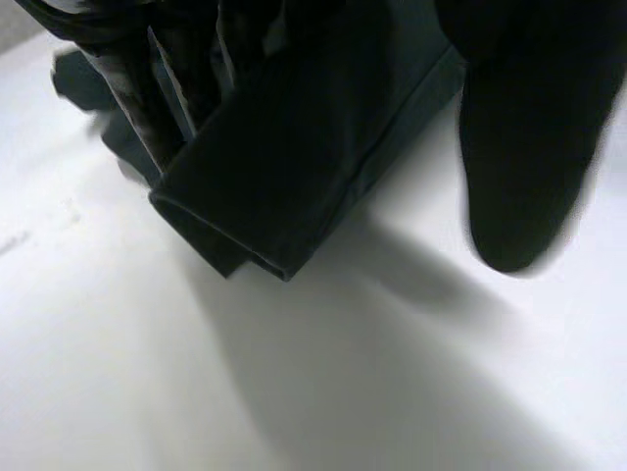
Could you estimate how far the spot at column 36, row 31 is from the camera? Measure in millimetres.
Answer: Relative to the camera, the spot at column 36, row 31 sits at a depth of 627 mm.
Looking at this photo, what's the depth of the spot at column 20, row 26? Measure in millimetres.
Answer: Along the camera's viewing axis, the spot at column 20, row 26 is 614 mm out.
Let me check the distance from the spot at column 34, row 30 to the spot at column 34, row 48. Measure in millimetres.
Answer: distance from the spot at column 34, row 30 to the spot at column 34, row 48 is roughly 67 mm
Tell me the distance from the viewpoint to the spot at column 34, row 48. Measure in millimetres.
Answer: The distance between the lens and the spot at column 34, row 48 is 588 mm.
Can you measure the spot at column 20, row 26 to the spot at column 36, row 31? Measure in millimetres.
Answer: The direct distance between the spot at column 20, row 26 and the spot at column 36, row 31 works out to 21 mm.
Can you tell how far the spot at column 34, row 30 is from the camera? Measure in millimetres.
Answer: The z-distance from the camera to the spot at column 34, row 30 is 627 mm.
